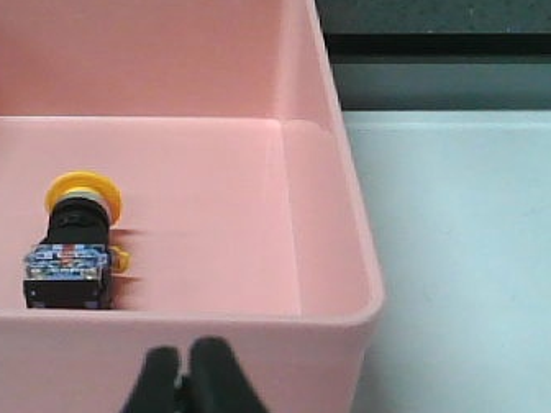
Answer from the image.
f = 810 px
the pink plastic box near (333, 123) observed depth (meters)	0.319
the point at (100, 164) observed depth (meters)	0.471
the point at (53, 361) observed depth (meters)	0.223
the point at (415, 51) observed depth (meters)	0.545
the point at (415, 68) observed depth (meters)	0.545
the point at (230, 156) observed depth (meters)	0.485
